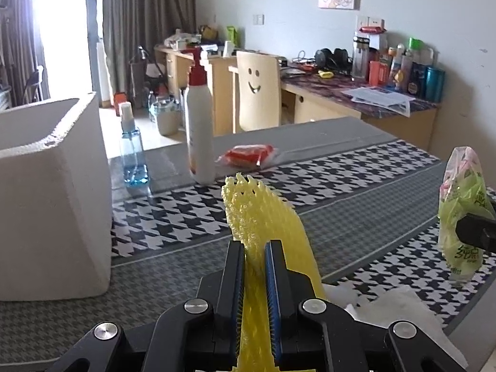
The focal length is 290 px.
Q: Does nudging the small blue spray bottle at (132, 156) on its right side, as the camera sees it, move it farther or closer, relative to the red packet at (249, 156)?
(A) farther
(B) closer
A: (A) farther
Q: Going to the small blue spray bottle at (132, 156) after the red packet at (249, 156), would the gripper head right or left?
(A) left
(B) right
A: (A) left
